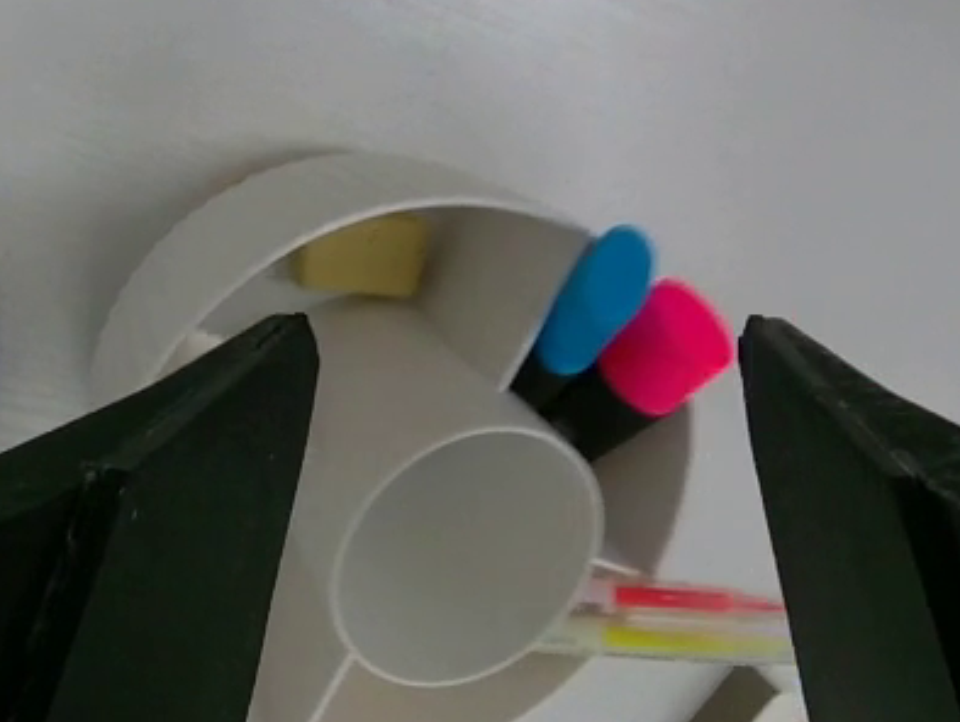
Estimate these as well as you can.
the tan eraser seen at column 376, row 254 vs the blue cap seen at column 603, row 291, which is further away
The tan eraser, I'd say.
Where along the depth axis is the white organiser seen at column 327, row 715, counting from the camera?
The camera is 24.2 cm from the white organiser seen at column 327, row 715.
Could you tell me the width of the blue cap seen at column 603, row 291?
It measures about 1.6 cm.
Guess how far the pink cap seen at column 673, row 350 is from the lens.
I'd estimate 22.4 cm.
